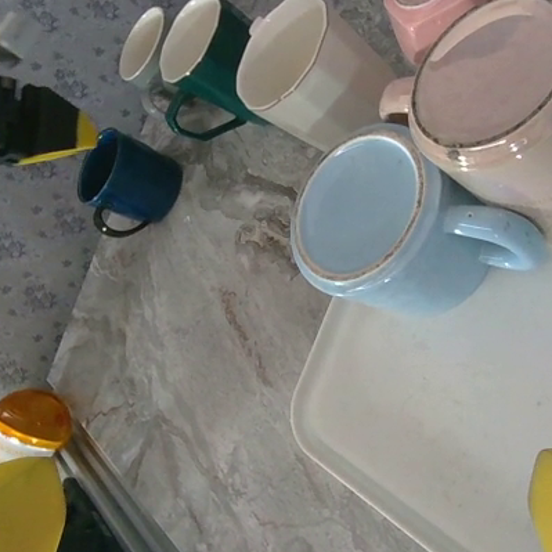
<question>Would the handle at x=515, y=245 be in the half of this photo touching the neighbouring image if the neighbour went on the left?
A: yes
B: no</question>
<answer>B: no</answer>
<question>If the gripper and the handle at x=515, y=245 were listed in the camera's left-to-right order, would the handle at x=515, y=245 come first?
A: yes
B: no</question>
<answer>B: no</answer>
